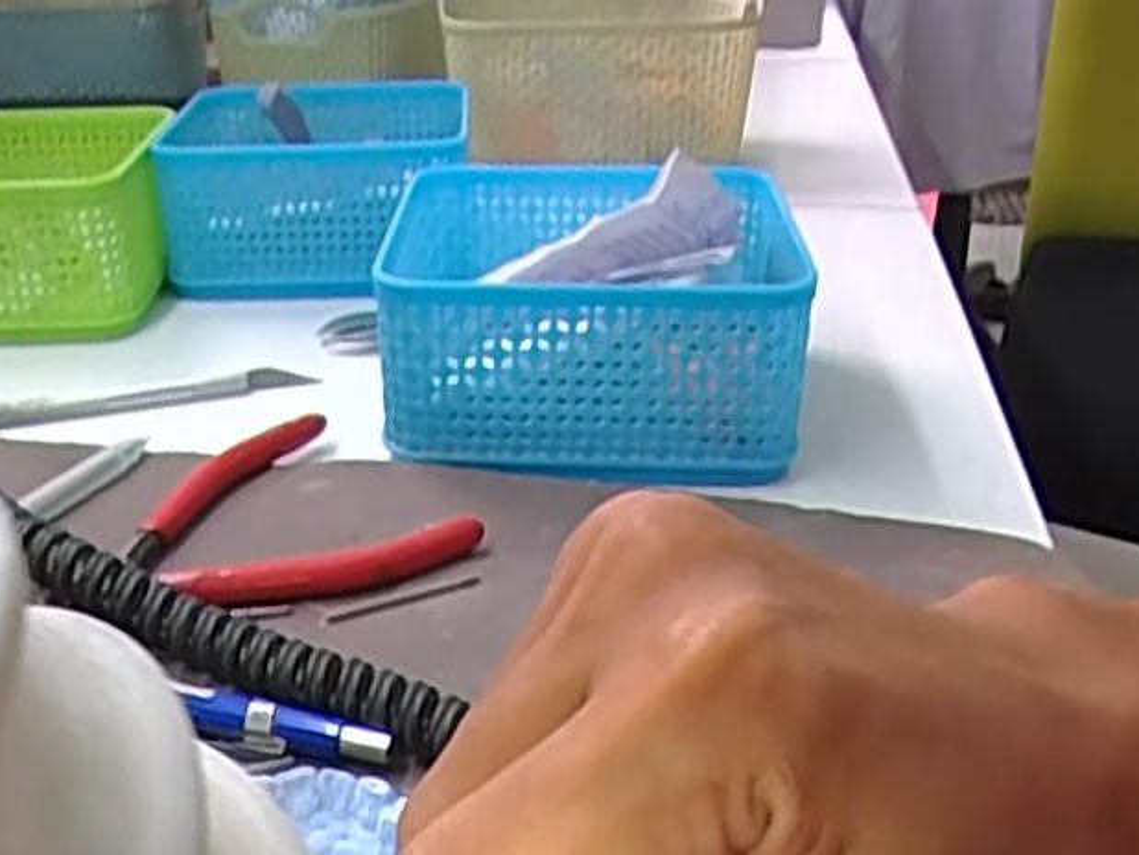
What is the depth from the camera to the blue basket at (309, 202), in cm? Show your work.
Edge pixels: (152, 156), (467, 156)
Actual size parallel to the image plane ≈ 14.0 cm
Size in pixels = 467 - 152 = 315 px
Focal length ≈ 1340 px
Distance = focal length × actual size / size in pixels = 1340 × 14.0 / 315 = 59.6 cm
